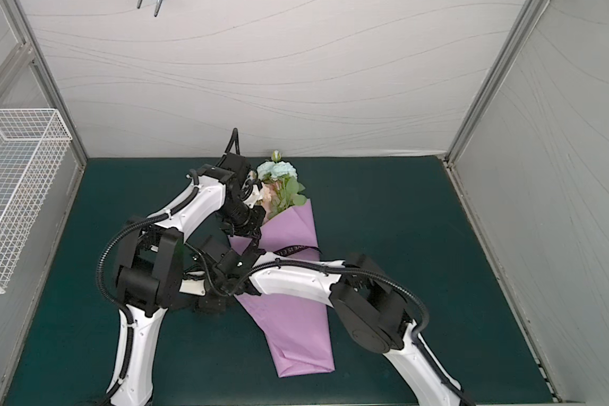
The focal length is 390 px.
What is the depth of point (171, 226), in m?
0.594
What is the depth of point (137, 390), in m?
0.638
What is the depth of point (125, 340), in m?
0.613
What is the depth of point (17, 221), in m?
0.644
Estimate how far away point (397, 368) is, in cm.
61.5
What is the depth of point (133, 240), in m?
0.583
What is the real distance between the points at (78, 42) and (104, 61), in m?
0.072
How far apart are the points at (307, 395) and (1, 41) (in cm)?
103.0
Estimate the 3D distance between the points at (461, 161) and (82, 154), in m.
1.215
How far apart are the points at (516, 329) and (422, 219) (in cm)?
34.6
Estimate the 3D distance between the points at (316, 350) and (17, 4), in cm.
102.1
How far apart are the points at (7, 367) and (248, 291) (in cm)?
61.9
